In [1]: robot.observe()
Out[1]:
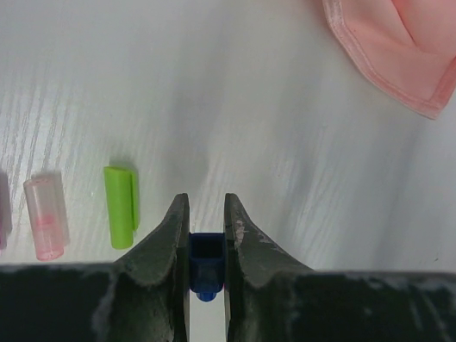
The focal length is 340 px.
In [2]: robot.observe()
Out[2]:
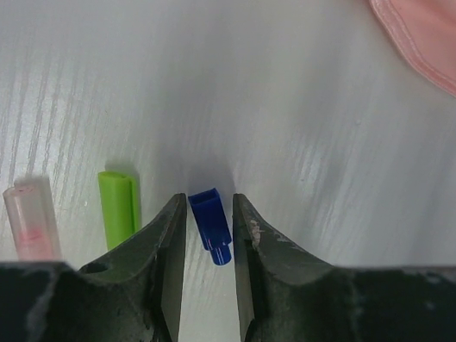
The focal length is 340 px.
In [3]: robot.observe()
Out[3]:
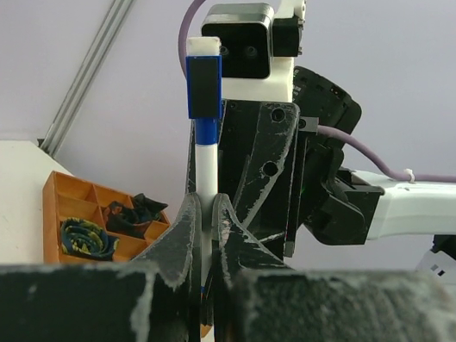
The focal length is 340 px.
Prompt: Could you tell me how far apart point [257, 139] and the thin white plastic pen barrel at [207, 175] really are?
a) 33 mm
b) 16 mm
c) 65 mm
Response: c) 65 mm

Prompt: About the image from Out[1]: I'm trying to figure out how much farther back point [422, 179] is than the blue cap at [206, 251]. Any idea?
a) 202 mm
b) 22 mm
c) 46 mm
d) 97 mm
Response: d) 97 mm

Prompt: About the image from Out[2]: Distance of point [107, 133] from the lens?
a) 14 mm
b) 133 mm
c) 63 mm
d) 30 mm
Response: b) 133 mm

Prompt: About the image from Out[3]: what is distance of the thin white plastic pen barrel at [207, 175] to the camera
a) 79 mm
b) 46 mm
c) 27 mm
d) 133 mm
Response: d) 133 mm

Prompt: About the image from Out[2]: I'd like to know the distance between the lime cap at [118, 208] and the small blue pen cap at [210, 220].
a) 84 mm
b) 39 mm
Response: b) 39 mm

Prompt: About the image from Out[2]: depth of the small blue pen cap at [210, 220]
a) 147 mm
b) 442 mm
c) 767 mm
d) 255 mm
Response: a) 147 mm

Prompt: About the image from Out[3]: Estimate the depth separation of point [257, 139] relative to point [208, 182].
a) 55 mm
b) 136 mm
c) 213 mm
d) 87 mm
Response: a) 55 mm

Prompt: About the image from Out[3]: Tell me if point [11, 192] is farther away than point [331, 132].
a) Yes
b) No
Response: a) Yes

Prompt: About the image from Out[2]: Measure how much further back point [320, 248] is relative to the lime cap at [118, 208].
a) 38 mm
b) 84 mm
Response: a) 38 mm

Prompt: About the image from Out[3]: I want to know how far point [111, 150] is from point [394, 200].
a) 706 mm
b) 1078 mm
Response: a) 706 mm

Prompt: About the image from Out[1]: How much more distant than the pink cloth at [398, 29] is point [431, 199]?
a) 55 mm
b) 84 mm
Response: a) 55 mm

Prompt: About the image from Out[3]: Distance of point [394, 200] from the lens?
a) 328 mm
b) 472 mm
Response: a) 328 mm

